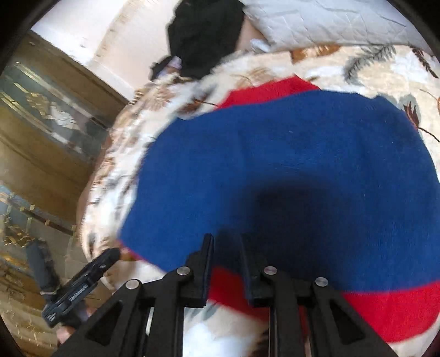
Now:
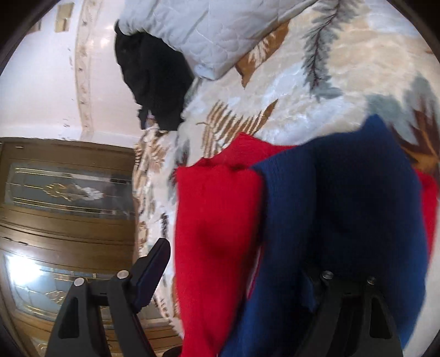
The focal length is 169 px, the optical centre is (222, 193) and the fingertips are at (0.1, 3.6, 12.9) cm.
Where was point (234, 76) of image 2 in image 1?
[286, 56]
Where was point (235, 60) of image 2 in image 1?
[293, 48]
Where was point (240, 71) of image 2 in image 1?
[292, 55]
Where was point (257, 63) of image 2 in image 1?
[307, 56]
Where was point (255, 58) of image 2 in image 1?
[307, 53]
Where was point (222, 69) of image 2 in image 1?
[281, 47]
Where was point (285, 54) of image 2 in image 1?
[332, 59]
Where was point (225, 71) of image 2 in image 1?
[280, 51]
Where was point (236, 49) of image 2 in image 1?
[300, 42]
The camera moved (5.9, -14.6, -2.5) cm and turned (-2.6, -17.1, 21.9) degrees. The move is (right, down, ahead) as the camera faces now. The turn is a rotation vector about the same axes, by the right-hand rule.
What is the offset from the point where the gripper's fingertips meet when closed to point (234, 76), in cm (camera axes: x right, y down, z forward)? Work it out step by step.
In image 1: (286, 56)
Lens distortion: too large to triangulate
Depth by eye ≈ 22.3 cm
Right of the camera ≈ 1.9 cm
Down from the camera ≈ -18.9 cm
Offset = (right, down, depth) - fingertips = (1.9, -18.9, 22.3) - (0.1, 3.6, 12.9) = (1.8, -22.5, 9.4) cm
Between the fingers? no
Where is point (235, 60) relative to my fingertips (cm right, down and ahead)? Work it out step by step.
In image 1: (293, 48)
Lens distortion: too large to triangulate
Depth by eye ≈ 20.1 cm
Right of the camera ≈ 1.9 cm
Down from the camera ≈ -20.6 cm
Offset = (right, down, depth) - fingertips = (1.9, -20.6, 20.1) - (0.1, 3.6, 12.9) = (1.8, -24.2, 7.2) cm
Between the fingers? no
